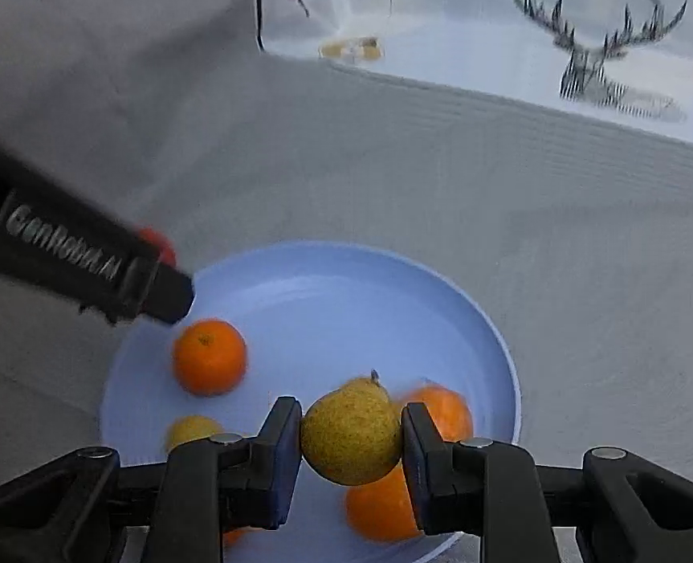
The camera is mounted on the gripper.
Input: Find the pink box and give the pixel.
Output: I'd need a view that shows the pink box, and this one doesn't.
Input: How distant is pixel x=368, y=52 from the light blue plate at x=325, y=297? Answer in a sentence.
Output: In the real scene, the light blue plate at x=325, y=297 and pixel x=368, y=52 are separated by 33.3 centimeters, point to point.
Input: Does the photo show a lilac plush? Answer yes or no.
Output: No
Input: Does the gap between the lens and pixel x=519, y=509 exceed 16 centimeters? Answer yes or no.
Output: No
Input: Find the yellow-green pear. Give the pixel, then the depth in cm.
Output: x=353, y=432, 12.3 centimeters
